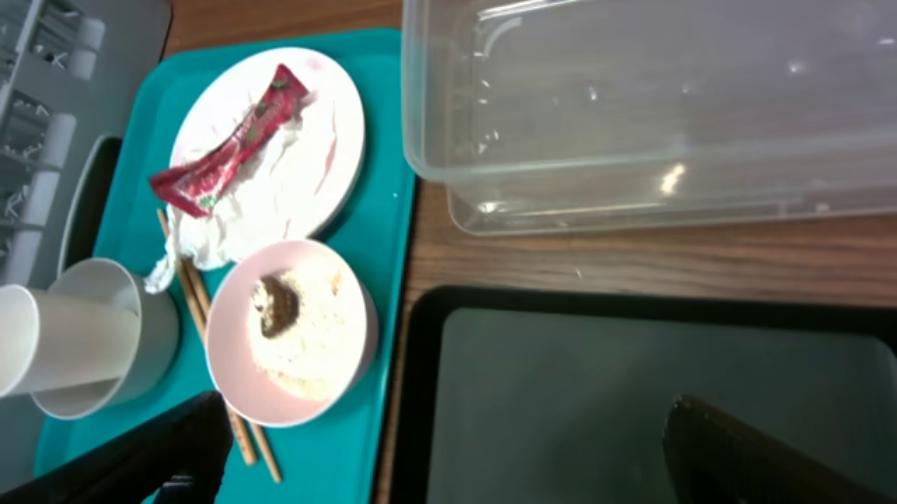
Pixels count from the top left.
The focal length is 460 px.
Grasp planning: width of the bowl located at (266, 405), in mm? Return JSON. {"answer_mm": 113}
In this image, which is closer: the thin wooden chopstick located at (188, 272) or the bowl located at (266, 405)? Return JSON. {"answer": "bowl"}
